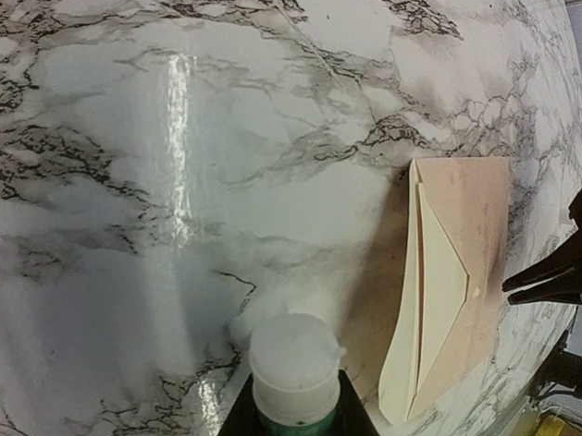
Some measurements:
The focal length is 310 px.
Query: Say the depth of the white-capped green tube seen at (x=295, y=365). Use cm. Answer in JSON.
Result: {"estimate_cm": 5.1}
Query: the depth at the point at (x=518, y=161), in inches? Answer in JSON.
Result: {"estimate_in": 8.1}
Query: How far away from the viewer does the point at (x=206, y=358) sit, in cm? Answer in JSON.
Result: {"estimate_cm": 10.0}
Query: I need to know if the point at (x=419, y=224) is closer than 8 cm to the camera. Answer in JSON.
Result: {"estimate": false}
